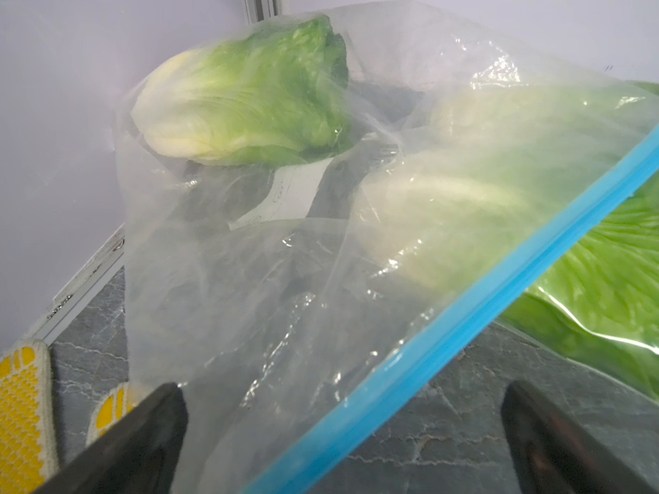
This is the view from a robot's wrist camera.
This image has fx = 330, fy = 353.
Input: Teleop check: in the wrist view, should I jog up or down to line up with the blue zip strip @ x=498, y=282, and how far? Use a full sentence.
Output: According to the wrist camera, the blue zip strip @ x=498, y=282 sits relative to the claw's center line at 2.0 cm up.
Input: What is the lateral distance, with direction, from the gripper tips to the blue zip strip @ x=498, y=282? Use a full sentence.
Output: The horizontal offset in the image from the tool tip to the blue zip strip @ x=498, y=282 is 5.4 cm to the right.
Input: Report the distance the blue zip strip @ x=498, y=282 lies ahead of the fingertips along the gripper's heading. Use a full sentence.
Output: The forward offset of the blue zip strip @ x=498, y=282 from the gripper's fingertips along the gripper's pointing direction is 2.6 cm.
